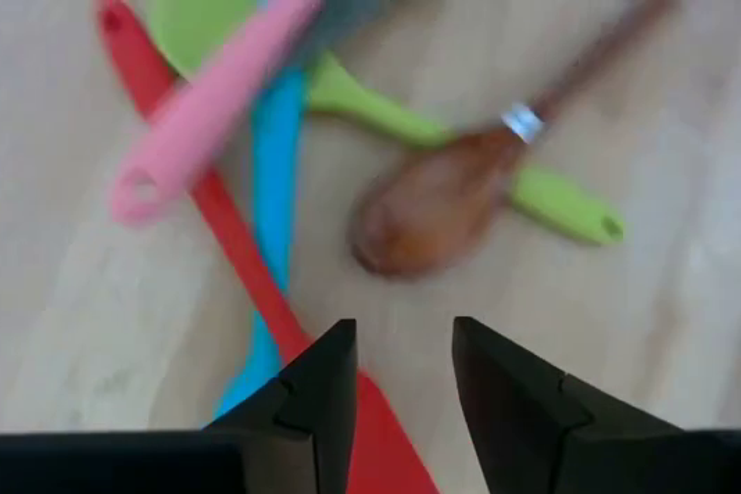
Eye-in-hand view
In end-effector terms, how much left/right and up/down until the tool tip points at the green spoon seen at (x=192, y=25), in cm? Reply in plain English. Aiming the tool tip at the green spoon seen at (x=192, y=25) without moving forward requires 6.8cm left and 7.7cm up.
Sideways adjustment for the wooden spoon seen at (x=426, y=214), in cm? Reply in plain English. The left/right displacement of the wooden spoon seen at (x=426, y=214) relative to the tool tip is 1.3cm right.
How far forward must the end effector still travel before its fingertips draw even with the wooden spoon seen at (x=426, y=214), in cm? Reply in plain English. Only counting the approach direction, the wooden spoon seen at (x=426, y=214) is forward of the fingertip plane by 5.5cm.
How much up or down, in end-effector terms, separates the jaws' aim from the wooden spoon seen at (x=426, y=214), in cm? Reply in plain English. Seen from the wrist camera, the wooden spoon seen at (x=426, y=214) sits off the gripper axis vertically, at 1.5cm up.
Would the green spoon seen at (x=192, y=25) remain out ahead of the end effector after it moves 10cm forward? No.
